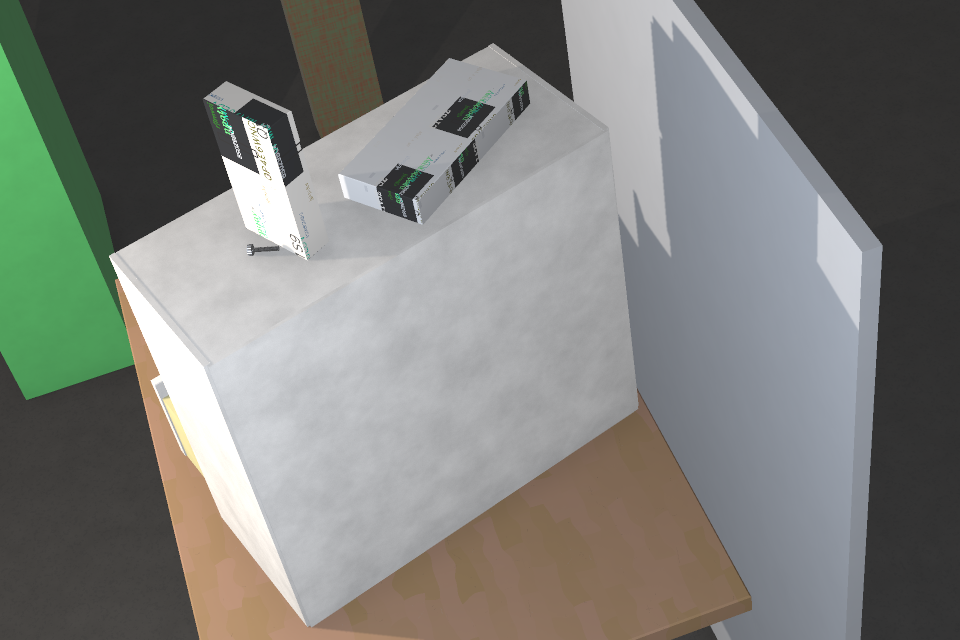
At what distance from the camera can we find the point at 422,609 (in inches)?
72.00

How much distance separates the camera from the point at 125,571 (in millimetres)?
2893

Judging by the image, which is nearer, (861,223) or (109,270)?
(861,223)

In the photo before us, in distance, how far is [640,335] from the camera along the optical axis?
7.988 ft

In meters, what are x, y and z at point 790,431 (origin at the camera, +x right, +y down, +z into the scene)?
(0.356, 0.128, 1.830)

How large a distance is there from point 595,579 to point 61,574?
55.76 inches

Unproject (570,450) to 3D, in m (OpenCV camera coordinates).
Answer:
(0.111, 0.159, 1.949)

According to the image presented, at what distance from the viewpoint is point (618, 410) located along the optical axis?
77.31 inches

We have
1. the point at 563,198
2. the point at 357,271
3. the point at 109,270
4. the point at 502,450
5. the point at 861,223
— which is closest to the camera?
the point at 861,223

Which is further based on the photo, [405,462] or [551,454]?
[551,454]

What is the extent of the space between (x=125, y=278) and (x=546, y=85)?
49.4 cm

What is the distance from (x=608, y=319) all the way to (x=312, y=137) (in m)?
1.95

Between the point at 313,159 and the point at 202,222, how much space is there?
138 mm

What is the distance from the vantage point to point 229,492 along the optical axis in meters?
1.80

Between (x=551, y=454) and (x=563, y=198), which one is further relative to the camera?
(x=551, y=454)

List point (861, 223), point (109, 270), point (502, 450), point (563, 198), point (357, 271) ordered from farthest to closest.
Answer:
point (109, 270) > point (502, 450) > point (563, 198) > point (357, 271) > point (861, 223)

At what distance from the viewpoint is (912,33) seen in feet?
11.91

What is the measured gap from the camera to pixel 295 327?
1550 millimetres

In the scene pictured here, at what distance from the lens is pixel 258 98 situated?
150.6 centimetres

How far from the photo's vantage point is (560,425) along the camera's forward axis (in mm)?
1908

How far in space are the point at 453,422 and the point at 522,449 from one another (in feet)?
0.46

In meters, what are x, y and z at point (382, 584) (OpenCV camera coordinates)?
(-0.114, 0.308, 1.860)

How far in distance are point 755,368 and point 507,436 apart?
1.001 feet
